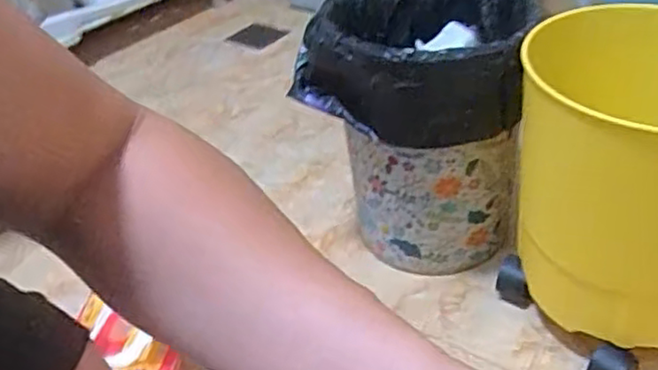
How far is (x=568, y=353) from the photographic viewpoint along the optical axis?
2.122 ft

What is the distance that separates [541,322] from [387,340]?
417 mm

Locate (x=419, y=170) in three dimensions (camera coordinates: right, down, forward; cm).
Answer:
(9.4, -1.5, 65.7)

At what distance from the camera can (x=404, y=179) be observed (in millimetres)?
673

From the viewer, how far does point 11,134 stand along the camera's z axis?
0.312 meters

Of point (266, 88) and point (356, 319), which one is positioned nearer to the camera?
point (356, 319)

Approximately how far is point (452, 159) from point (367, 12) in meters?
0.211

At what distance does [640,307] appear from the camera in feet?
1.787

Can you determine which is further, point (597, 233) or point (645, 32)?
point (645, 32)

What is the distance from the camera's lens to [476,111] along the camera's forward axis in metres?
0.603

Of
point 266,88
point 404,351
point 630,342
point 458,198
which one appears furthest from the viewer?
point 266,88

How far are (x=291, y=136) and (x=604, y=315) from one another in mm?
640

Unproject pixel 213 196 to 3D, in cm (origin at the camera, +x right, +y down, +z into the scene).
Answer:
(-5.9, 0.5, 36.3)

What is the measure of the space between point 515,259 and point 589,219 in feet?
0.568

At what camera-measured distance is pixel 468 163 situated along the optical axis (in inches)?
25.49

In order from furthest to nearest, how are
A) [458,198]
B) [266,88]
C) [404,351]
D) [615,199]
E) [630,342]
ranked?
1. [266,88]
2. [458,198]
3. [630,342]
4. [615,199]
5. [404,351]

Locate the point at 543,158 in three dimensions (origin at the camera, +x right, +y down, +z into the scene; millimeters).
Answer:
(189, -23, 549)

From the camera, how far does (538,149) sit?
0.547 m

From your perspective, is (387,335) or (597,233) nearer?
(387,335)

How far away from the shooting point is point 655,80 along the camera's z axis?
628 millimetres

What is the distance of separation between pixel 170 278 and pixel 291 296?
58 mm

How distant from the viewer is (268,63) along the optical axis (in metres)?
1.224

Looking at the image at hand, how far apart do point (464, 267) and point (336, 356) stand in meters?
0.463
